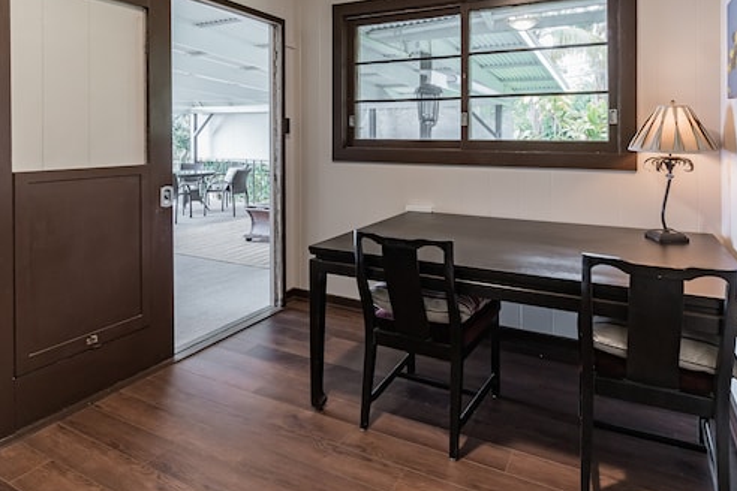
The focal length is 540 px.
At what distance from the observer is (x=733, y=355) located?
170 centimetres

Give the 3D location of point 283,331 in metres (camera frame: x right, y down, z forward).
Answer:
(-0.56, 0.57, 3.61)

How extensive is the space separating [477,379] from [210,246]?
5055 millimetres

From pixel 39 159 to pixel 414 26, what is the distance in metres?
2.45

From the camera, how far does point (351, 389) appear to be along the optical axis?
2.79 metres

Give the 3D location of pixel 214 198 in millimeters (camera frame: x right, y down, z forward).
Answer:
(-3595, -1110, 12743)

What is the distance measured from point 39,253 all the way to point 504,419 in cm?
219

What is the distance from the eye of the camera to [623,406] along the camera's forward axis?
8.48ft

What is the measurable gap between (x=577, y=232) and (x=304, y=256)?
2.07m

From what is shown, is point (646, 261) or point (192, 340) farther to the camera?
point (192, 340)

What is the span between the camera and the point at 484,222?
322 centimetres

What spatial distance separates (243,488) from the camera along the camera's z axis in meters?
2.00

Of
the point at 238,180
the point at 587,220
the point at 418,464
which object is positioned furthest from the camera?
the point at 238,180

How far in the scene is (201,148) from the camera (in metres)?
14.9

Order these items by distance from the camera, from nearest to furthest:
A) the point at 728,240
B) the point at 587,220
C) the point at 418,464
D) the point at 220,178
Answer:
the point at 418,464, the point at 728,240, the point at 587,220, the point at 220,178

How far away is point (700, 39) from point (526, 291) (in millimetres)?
1822

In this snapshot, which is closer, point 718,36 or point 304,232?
point 718,36

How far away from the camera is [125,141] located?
2756mm

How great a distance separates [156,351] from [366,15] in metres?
2.57

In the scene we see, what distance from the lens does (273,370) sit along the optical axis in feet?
9.89

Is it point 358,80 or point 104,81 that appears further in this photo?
point 358,80

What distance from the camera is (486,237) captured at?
9.02 feet

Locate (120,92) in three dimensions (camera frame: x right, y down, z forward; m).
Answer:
(-1.23, -0.76, 2.69)
